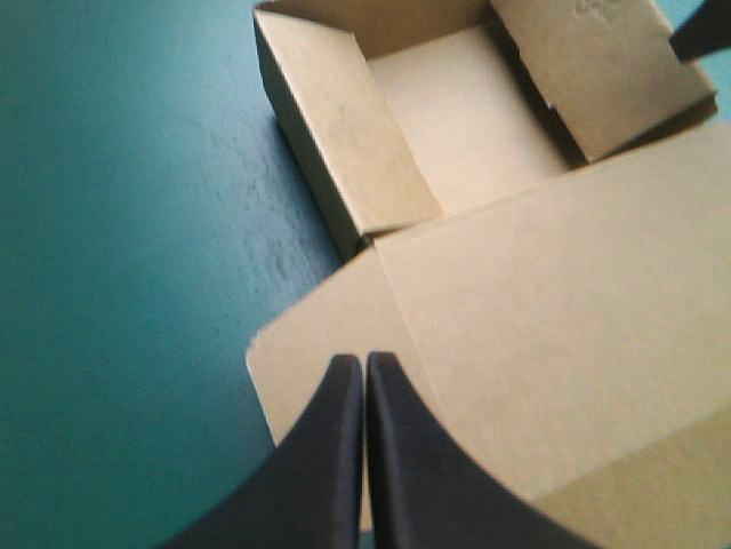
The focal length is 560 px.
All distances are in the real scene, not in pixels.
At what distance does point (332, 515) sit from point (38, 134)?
51.6 cm

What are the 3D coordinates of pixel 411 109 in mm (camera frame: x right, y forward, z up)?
(45, 505, 123)

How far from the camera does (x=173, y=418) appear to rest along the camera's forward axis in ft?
1.322

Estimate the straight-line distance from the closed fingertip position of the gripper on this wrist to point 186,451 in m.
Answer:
0.321

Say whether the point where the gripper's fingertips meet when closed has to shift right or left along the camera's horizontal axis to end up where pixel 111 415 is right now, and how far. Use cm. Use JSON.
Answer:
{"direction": "left", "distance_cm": 17.7}

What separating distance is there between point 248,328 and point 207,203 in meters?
0.114

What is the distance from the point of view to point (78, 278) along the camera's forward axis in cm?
43.9

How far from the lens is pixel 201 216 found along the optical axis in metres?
0.464

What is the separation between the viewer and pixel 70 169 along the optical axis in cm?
47.5

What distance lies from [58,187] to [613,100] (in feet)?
1.441

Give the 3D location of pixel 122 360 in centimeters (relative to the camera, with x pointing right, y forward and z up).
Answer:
(-17.4, 41.6, -8.4)

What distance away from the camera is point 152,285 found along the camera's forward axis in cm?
44.0

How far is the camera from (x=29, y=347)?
416 mm

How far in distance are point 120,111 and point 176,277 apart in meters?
0.166

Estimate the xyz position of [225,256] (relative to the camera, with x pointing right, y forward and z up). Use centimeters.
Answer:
(-10.8, 45.2, -0.8)

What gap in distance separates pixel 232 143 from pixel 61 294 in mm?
181

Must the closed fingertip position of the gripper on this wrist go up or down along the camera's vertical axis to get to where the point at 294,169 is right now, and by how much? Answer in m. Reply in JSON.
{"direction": "up", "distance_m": 0.097}

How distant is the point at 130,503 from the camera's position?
0.380 m

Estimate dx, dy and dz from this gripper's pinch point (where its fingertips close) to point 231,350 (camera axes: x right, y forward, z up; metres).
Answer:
(-0.098, 0.303, -0.046)

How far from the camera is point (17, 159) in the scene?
475 mm

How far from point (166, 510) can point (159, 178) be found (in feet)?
0.835

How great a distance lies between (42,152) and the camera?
1.572ft
